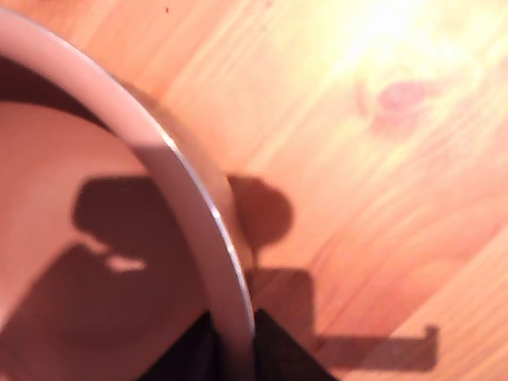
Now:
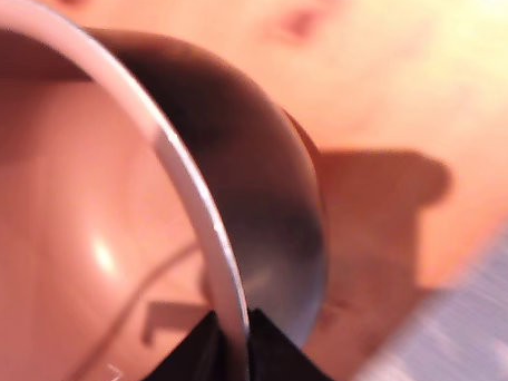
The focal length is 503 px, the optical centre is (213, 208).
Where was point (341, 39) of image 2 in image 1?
[452, 119]
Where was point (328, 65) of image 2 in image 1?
[426, 149]
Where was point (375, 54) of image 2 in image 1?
[496, 149]
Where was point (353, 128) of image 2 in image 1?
[443, 240]
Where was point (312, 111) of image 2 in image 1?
[390, 206]
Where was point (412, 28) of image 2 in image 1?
out of view
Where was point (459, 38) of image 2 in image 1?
out of view
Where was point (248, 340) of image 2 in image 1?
on the gripper
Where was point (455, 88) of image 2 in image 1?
out of view
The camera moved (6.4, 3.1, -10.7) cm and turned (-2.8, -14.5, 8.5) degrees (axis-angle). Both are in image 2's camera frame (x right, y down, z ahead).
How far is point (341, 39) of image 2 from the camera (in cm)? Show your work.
In image 1: (452, 119)
Lens distortion: small
With the camera's turn undone = (452, 119) rotated by (2.8, 14.5, -8.5) degrees = (616, 24)
Parallax in x = 616 − 341 = 275 px
Pixels from centre = 616 − 213 = 403 px
Depth = (focal length × move right − pixels from centre × move ahead) / parallax = (503 × 6.4 − 403 × (-10.7)) / 275 = (3219.2 − (-4312.1)) / 275 = 7531.3 / 275 = 27.4 cm
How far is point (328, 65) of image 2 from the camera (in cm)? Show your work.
In image 1: (426, 149)
Lens distortion: small
With the camera's turn undone = (426, 149) rotated by (2.8, 14.5, -8.5) degrees = (585, 66)
Parallax in x = 585 − 328 = 257 px
Pixels from centre = 585 − 213 = 372 px
Depth = (focal length × move right − pixels from centre × move ahead) / parallax = (503 × 6.4 − 372 × (-10.7)) / 257 = (3219.2 − (-3980.4)) / 257 = 7199.6 / 257 = 28.0 cm
